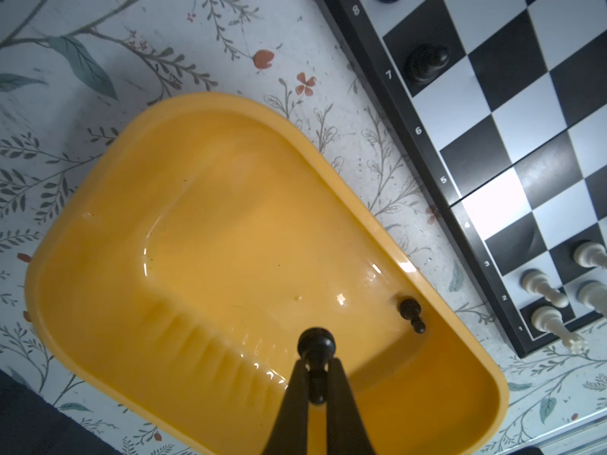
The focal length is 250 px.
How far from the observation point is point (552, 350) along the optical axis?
0.682ft

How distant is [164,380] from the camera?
0.164 m

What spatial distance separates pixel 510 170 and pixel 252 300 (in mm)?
187

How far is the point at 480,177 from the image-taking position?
146 millimetres

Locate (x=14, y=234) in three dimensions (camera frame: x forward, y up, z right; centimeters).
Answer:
(18.7, -0.5, -19.9)

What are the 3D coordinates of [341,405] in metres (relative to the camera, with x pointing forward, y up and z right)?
(0.070, -0.046, 0.011)

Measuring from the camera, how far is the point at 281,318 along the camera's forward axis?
19.9cm

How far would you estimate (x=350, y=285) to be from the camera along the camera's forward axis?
0.611 feet

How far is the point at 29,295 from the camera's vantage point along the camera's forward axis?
12.2 cm

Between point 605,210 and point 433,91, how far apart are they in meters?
0.133

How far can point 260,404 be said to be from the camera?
20.1 cm

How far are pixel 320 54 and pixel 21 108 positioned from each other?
6.98 inches

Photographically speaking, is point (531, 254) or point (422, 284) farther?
point (531, 254)

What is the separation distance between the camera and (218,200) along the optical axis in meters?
0.169

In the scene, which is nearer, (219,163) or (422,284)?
(422,284)

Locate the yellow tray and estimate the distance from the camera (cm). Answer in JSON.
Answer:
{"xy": [196, 220], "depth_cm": 17.4}

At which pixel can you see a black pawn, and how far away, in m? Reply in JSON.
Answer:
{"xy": [316, 343], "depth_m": 0.100}

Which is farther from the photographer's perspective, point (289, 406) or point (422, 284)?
point (422, 284)

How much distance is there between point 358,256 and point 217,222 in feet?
0.324
